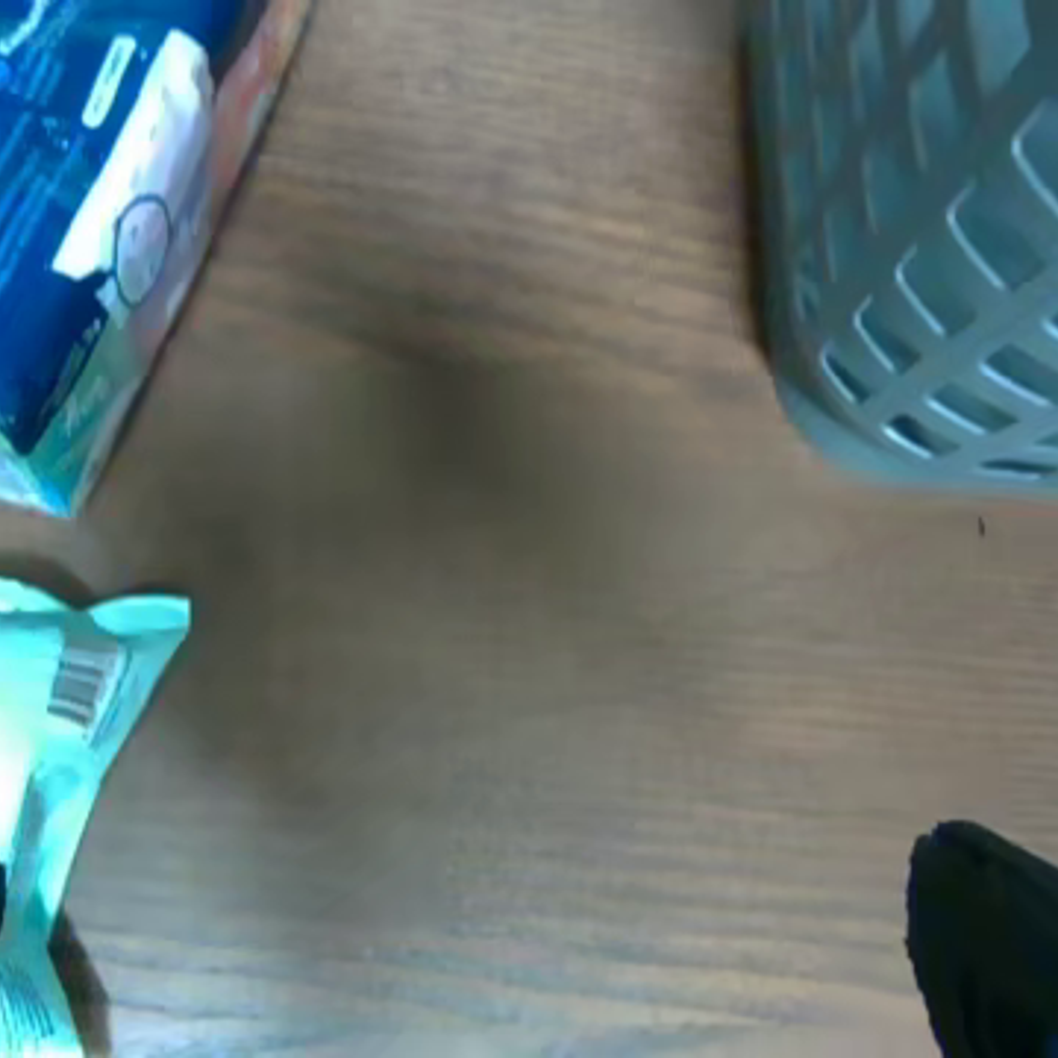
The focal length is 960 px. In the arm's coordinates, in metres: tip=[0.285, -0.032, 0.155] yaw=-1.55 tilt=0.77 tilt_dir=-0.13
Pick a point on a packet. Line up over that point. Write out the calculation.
Packet: at (13, 677)
Spot straight below the gripper: (356, 847)
Error right in the picture ≈ -0.081 m
Error up in the picture ≈ 0.037 m
Picture right, in the arm's axes = (cos(yaw), sin(yaw)) = (cos(-1.55), sin(-1.55)) = (0.021, -1.000)
Picture up, in the arm's axes = (-sin(yaw), cos(yaw)) = (1.000, 0.021)
Move = error right * picture right + error up * picture up = -0.081 * (0.021, -1.000) + 0.037 * (1.000, 0.021) = (0.035, 0.082) m
Goal = tip + move = (0.285, -0.032) + (0.035, 0.082) = (0.320, 0.050) m
Distance to move = sqrt(0.035^2 + 0.082^2) = 0.089 m
Lined up before the move (within 0.02 m)? 0.089 >= 0.02, so no
